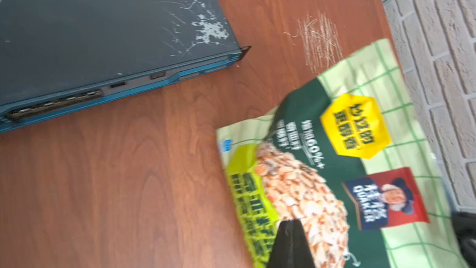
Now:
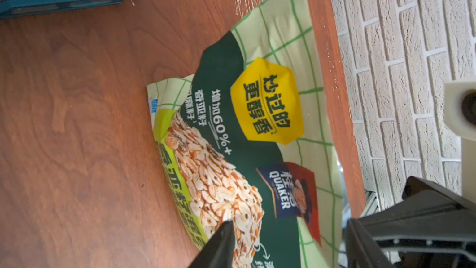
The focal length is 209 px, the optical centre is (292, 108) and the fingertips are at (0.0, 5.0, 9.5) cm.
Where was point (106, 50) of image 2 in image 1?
[220, 98]
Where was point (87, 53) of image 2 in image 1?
[210, 100]
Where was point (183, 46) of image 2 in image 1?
[268, 93]
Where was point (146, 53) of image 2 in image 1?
[243, 99]
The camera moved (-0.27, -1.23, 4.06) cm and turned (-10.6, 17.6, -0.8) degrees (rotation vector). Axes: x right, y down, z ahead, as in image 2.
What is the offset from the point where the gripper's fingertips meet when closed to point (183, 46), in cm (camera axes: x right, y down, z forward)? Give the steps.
Same point in image 1: (268, 93)
Lens distortion: small, but non-square pixels can throw off triangulation
Depth by eye: about 25.9 cm
Right of the camera: about -13.4 cm
Down from the camera: about -7.2 cm
From the fingertips = (right, down, depth) - fingertips = (-13.4, -7.2, 25.9) - (0.0, 5.0, 9.5) = (-13.4, -12.2, 16.4) cm
Is that point where the fingertips would close? no
